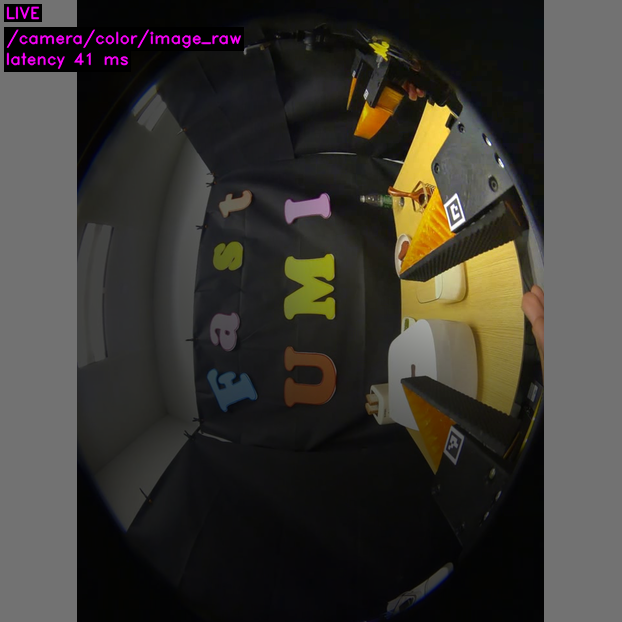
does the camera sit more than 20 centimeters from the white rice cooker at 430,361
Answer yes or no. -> yes
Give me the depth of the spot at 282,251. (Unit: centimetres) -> 105.6
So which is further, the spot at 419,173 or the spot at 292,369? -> spot at 292,369
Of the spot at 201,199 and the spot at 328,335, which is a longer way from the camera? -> spot at 201,199
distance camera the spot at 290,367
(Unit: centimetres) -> 101.5
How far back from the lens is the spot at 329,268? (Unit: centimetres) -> 102.7
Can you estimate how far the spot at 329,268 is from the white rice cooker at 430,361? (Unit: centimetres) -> 80.0
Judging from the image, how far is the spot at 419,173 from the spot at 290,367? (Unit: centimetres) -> 106.5
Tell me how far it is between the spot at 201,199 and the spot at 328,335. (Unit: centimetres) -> 141.2
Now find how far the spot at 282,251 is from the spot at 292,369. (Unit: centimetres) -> 61.9
